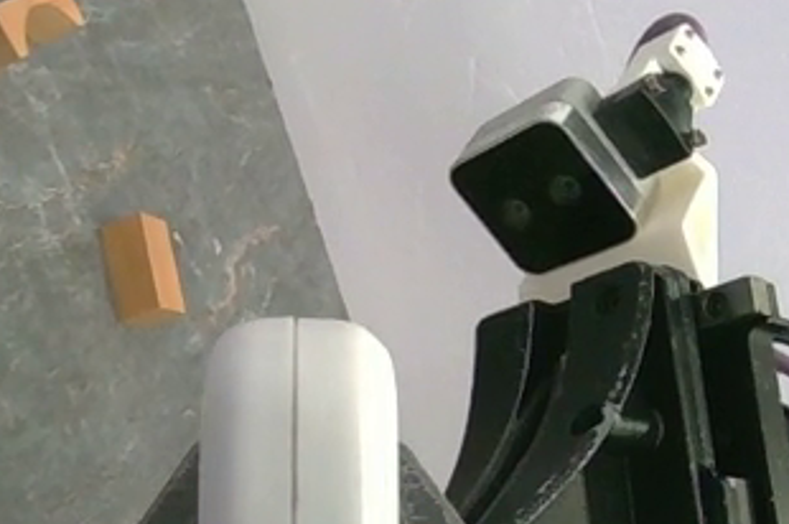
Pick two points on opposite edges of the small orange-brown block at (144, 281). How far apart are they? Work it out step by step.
Real size ≈ 5.5 cm
Edges: (131, 214), (153, 321)
Size in the image = √((153 - 131)² + (321 - 214)²) = 109 px
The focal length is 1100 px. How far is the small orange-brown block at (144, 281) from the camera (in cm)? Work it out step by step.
Depth = focal length · real size / size in the image = 1100 · 5.5 / 109 = 55.5 cm
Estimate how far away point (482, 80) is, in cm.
84.4
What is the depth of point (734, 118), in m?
0.782
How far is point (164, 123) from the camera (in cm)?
64.6
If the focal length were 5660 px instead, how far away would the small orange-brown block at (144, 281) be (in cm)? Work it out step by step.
Depth = focal length · real size / size in the image = 5660 · 5.5 / 109 = 285.6 cm
